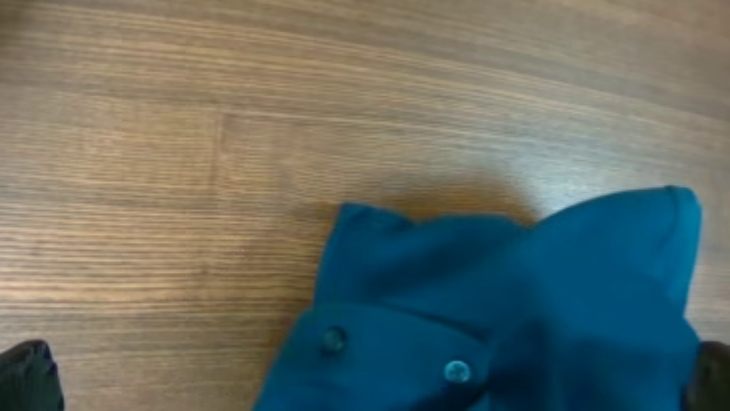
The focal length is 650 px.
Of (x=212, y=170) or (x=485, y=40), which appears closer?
(x=212, y=170)

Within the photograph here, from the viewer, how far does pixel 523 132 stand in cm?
40.8

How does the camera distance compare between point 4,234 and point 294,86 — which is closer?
point 4,234

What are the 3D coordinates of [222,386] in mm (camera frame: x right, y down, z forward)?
(-70, 89, 331)

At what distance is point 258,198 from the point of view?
33.7 cm

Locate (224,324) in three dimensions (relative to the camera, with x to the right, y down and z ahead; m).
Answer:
(-0.070, 0.059, 0.331)

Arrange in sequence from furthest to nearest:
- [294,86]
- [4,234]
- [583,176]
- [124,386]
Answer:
[583,176]
[294,86]
[124,386]
[4,234]

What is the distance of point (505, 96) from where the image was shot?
40.2 cm

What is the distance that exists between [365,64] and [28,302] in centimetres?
20.5

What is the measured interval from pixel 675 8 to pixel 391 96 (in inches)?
9.88

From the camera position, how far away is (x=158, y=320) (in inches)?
12.51

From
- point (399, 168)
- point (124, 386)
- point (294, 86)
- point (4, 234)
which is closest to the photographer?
point (4, 234)

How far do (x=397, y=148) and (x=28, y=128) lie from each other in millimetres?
188

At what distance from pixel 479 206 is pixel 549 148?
0.217 ft

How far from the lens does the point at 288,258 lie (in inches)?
13.56

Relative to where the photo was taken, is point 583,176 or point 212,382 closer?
point 212,382

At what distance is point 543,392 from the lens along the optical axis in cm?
30.4

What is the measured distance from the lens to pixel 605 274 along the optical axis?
0.323 metres

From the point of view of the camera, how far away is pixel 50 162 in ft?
0.976

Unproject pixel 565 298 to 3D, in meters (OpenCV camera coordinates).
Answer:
(0.097, 0.044, 0.317)

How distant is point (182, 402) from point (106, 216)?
0.097 m

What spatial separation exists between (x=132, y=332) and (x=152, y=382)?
26mm

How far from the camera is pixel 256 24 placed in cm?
33.6
